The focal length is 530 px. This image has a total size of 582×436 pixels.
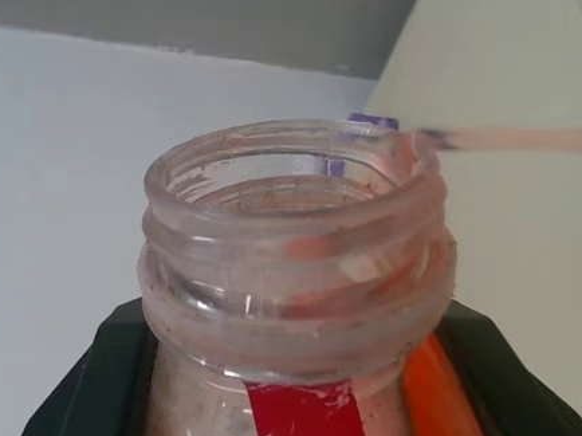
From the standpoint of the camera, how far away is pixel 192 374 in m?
0.07

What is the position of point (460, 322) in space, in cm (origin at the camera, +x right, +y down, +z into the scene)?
(2.4, 1.5, 7.6)

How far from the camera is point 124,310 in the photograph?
7.6 cm

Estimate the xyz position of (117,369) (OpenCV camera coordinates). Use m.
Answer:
(-0.022, 0.019, 0.065)

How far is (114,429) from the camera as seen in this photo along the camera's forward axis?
0.194 ft

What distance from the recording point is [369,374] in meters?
0.07

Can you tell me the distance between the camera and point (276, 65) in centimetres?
88.0

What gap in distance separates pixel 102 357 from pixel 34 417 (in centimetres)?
1.1

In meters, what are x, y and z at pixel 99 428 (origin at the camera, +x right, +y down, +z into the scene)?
(-0.022, 0.025, 0.059)

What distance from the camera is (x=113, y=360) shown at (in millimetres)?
67

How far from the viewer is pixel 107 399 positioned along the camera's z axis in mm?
62

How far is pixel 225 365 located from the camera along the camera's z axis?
0.211 feet

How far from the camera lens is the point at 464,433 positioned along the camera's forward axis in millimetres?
64
